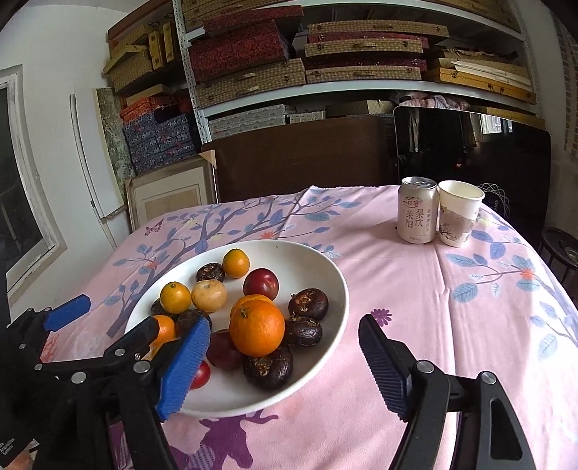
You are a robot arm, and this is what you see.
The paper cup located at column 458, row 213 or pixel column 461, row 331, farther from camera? paper cup located at column 458, row 213
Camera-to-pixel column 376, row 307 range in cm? 24
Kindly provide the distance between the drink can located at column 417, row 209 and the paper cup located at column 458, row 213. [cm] 6
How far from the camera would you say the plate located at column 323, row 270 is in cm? 27
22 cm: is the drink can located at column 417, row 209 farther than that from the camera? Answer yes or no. Yes.
